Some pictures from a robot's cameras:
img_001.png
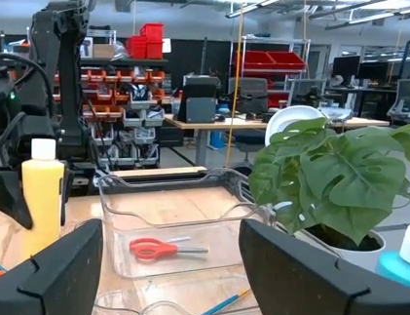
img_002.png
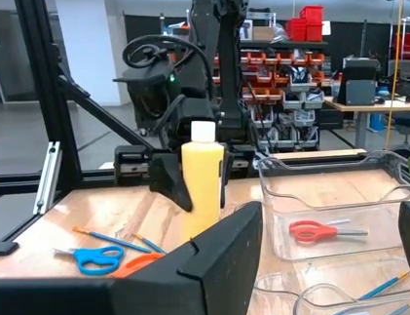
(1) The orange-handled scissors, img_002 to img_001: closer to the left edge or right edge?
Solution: left edge
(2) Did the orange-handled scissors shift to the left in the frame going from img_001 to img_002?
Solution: no
